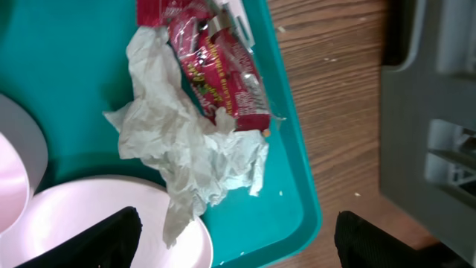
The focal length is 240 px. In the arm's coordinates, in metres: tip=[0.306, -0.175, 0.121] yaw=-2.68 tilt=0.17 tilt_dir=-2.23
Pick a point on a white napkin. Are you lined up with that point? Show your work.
White napkin: pixel (207, 158)
Going straight down, the gripper lands at: (219, 139)
Offset right in the image ≈ -0.008 m
Offset up in the image ≈ -0.017 m
Image right, in the arm's axes = (cos(yaw), sin(yaw)) = (cos(-2.68), sin(-2.68)) = (-0.895, -0.445)
Image up, in the arm's axes = (-sin(yaw), cos(yaw)) = (0.445, -0.895)
Move = offset right × image right + offset up × image up = -0.008 × (-0.895, -0.445) + (-0.017) × (0.445, -0.895) = (0.000, 0.019) m
Goal = tip + move = (0.306, -0.175) + (0.000, 0.019) = (0.306, -0.156) m
Length of the move = √(0.000² + 0.019²) = 0.019 m
Lined up (within 0.02 m)? 0.019 < 0.02, so yes
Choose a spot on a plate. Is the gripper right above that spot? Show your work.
Plate: pixel (70, 207)
Going straight down, the gripper lands at: (219, 139)
Offset right in the image ≈ -0.134 m
Offset up in the image ≈ -0.077 m
Image right, in the arm's axes = (cos(yaw), sin(yaw)) = (cos(-2.68), sin(-2.68)) = (-0.895, -0.445)
Image up, in the arm's axes = (-sin(yaw), cos(yaw)) = (0.445, -0.895)
Move = offset right × image right + offset up × image up = -0.134 × (-0.895, -0.445) + (-0.077) × (0.445, -0.895) = (0.086, 0.129) m
Goal = tip + move = (0.306, -0.175) + (0.086, 0.129) = (0.392, -0.046) m
Length of the move = √(0.086² + 0.129²) = 0.155 m
Lined up (within 0.02 m)? 0.155 ≥ 0.02, so no
